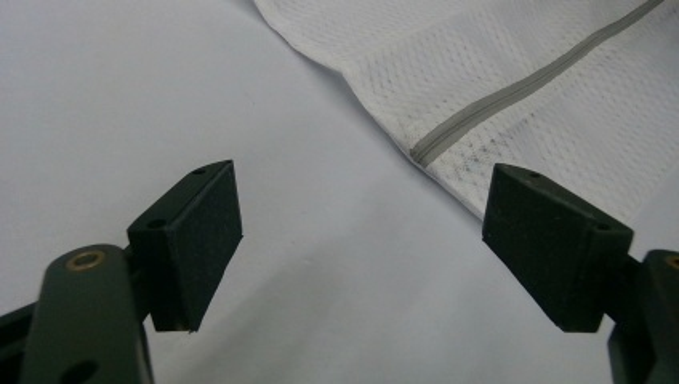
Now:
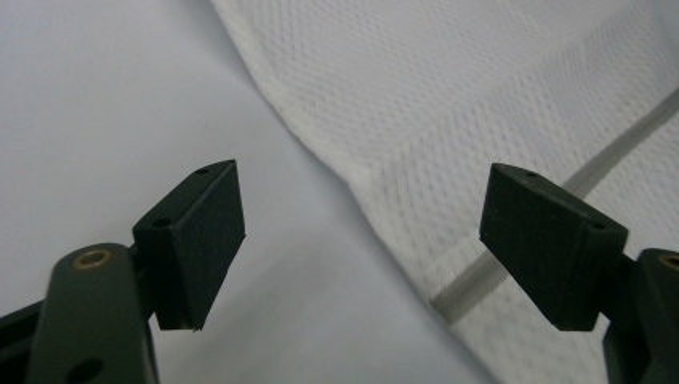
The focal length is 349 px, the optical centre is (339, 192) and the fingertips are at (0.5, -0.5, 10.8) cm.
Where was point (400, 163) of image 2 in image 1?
[382, 62]
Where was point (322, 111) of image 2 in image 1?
[319, 36]
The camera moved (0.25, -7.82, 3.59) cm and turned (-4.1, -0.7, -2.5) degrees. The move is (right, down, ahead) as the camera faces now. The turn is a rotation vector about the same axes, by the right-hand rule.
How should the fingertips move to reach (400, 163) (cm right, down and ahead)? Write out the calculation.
Same point in image 1: (382, 62)
Lens distortion: small
Corrected for the turn = (382, 62) rotated by (4.1, 0.7, 2.5) degrees = (394, 35)
Shift in y = 35 - 163 = -128 px
Pixels from centre = 35 - 192 = -157 px
Depth = (focal length * move down - pixels from centre * move ahead) / shift = (349 * (-7.82) - (-157) * 3.59) / (-128) = (-2729.18 - (-563.63)) / (-128) = -2165.55 / (-128) = 16.9 cm
Right of the camera = (x - centre x) * depth / focal length = (400 - 339) * 16.9 / 349 = 3.0 cm
Down from the camera = (y - centre y) * depth / focal length = (163 - 192) * 16.9 / 349 = -1.4 cm
Offset = (right, down, depth) - fingertips = (3.0, -1.4, 16.9) - (0.5, -0.5, 10.8) = (2.5, -0.9, 6.1) cm
Would the fingertips close on that exact spot? no
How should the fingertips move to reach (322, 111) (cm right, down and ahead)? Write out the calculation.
Same point in image 1: (319, 36)
Lens distortion: small
Corrected for the turn = (319, 36) rotated by (4.1, 0.7, 2.5) degrees = (330, 4)
Shift in y = 4 - 111 = -107 px
Pixels from centre = 4 - 192 = -188 px
Depth = (focal length * move down - pixels from centre * move ahead) / shift = (349 * (-7.82) - (-188) * 3.59) / (-107) = (-2729.18 - (-674.92)) / (-107) = -2054.26 / (-107) = 19.2 cm
Right of the camera = (x - centre x) * depth / focal length = (322 - 339) * 19.2 / 349 = -0.9 cm
Down from the camera = (y - centre y) * depth / focal length = (111 - 192) * 19.2 / 349 = -4.5 cm
Offset = (right, down, depth) - fingertips = (-0.9, -4.5, 19.2) - (0.5, -0.5, 10.8) = (-1.4, -4.0, 8.4) cm
Would the fingertips close on that exact spot? no
